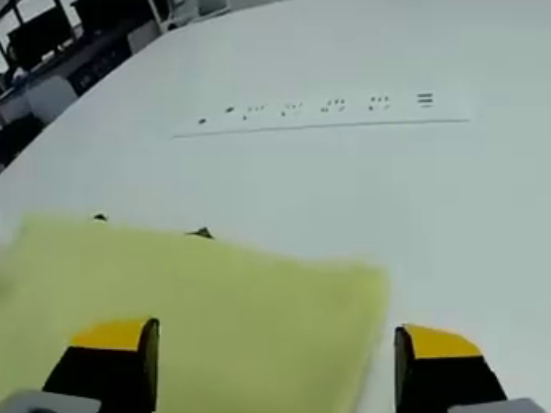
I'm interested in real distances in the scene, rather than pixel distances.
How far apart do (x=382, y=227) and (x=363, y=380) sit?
9.0 cm

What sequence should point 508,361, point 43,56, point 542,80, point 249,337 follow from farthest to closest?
point 43,56 > point 542,80 > point 249,337 > point 508,361

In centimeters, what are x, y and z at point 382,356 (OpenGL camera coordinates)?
(4.8, -6.9, -13.8)

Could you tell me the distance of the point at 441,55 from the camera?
0.321m

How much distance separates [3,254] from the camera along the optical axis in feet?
0.931

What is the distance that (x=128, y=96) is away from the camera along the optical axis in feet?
1.709

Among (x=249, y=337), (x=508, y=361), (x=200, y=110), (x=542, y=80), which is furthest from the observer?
(x=200, y=110)

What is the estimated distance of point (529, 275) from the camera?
0.135m

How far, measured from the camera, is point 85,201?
0.307 metres

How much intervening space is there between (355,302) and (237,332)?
0.060 meters

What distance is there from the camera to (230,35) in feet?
2.004

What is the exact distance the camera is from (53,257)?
24.9 cm

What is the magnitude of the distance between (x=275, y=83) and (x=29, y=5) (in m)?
4.756

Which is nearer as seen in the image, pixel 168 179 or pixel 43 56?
pixel 168 179

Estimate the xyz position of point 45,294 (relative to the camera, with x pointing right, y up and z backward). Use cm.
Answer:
(-18.2, -7.5, -21.8)

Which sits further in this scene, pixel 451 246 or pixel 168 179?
pixel 168 179

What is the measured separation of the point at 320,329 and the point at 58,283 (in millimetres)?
206

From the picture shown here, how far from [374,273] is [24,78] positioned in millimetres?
2602

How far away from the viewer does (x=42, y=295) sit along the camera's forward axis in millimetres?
217

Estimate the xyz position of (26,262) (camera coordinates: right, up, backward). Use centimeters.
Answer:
(-23.6, -6.0, -25.5)

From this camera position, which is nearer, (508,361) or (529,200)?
(508,361)

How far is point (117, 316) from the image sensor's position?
7.36 inches

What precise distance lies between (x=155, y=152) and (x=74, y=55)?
6.456 ft
